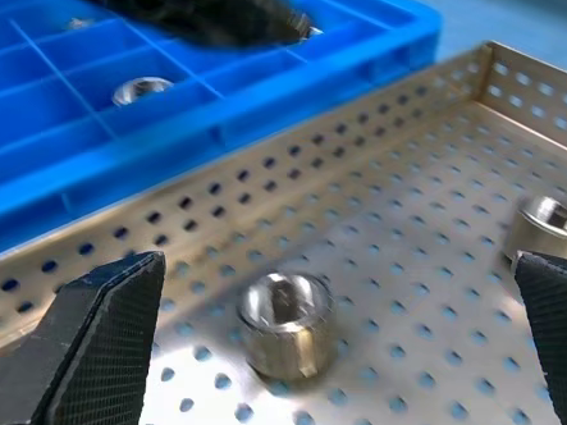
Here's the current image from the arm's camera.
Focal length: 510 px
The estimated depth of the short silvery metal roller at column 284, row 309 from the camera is 18.4 cm.
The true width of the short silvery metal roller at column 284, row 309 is 3.2 cm.
